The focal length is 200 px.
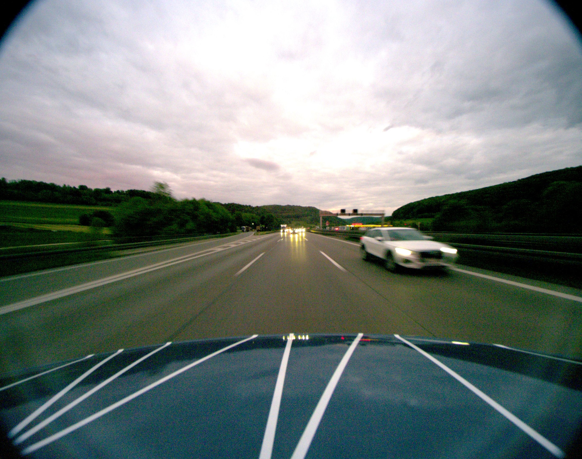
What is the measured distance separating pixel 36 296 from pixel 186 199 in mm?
49494

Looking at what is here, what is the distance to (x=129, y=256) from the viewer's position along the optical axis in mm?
14260

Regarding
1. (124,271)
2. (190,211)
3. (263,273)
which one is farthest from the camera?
(190,211)

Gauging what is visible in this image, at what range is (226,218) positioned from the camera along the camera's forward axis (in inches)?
2561

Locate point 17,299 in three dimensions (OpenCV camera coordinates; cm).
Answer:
(-725, 179, 539)

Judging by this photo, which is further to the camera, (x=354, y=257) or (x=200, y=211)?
(x=200, y=211)

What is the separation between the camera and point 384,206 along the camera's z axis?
63044 mm

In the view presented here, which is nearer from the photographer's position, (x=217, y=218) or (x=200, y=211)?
(x=200, y=211)

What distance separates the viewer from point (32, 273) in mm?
8764

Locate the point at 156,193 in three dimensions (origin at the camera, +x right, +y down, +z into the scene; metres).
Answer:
(-35.49, -10.05, 53.47)

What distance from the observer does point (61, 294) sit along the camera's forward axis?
578cm

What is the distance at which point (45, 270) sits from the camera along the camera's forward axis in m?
9.29

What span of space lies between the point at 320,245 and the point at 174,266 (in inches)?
471

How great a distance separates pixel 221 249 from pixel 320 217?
47.7m

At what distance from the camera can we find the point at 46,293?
232 inches

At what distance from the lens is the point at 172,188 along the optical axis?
57812 mm

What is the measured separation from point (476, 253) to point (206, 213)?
47.9 meters

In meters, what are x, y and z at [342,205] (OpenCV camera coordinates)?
(15.39, -7.84, 61.86)

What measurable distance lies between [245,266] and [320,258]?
12.4ft

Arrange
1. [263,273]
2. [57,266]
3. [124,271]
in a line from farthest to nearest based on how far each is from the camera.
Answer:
[57,266]
[124,271]
[263,273]

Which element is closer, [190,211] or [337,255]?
[337,255]

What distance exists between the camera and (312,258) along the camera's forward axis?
10682 mm

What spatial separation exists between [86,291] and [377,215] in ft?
216
